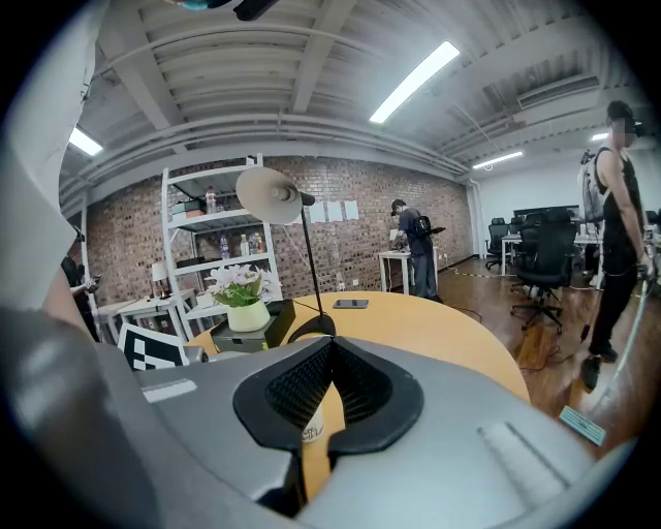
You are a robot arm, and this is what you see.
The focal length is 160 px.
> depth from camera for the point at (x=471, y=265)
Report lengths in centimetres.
Depth: 314.3 cm.
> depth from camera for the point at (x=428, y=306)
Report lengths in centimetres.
Depth: 51.8 cm.
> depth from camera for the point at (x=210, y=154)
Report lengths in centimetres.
Depth: 146.3 cm.
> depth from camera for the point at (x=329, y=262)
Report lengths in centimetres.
Depth: 214.2 cm.
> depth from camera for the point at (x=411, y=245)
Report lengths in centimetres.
Depth: 190.6 cm.
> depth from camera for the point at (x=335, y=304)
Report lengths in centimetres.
Depth: 67.0 cm.
